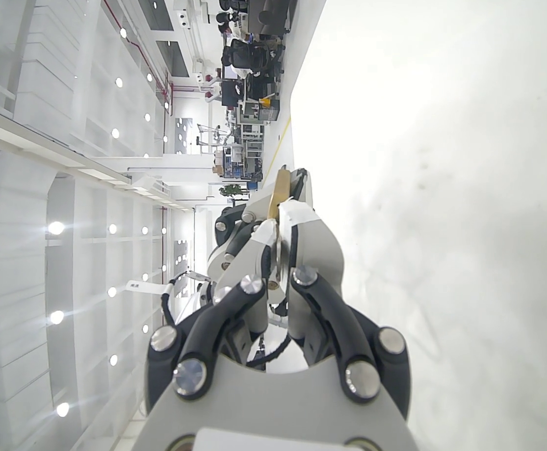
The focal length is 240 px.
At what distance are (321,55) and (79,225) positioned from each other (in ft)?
13.528

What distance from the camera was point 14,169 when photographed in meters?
2.252

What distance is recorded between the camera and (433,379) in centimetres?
19.8

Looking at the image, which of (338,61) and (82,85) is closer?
(338,61)

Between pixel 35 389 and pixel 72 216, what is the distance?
2.157 meters

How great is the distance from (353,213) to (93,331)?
4.600 meters

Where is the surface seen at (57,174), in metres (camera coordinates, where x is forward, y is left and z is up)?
(2.913, 2.862, 0.679)

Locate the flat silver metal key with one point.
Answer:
(276, 253)

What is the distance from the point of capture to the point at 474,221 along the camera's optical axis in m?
0.156

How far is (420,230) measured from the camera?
0.670 ft

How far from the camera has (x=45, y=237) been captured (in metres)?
2.705

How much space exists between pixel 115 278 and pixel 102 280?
0.951ft

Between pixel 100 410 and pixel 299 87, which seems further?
pixel 100 410

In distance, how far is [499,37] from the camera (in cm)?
12.6

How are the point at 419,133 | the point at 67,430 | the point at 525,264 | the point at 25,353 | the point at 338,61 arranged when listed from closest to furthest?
the point at 525,264, the point at 419,133, the point at 338,61, the point at 25,353, the point at 67,430

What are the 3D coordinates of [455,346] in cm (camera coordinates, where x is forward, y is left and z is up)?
(17.6, -13.7, -9.1)

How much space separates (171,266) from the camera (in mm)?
5742

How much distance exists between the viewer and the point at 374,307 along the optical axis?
28.5 cm
